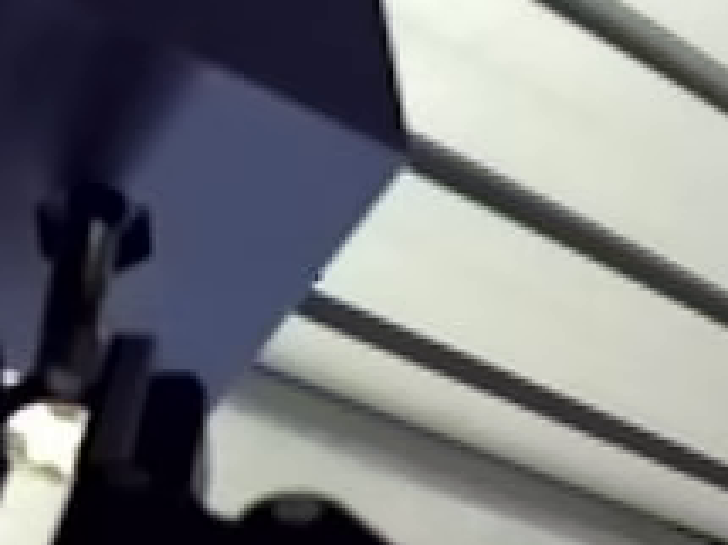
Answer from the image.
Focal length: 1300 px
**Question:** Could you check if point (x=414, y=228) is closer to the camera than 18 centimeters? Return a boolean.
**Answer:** False

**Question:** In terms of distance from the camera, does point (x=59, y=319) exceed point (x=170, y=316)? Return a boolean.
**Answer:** False

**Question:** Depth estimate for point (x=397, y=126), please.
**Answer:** 20.5 centimeters.

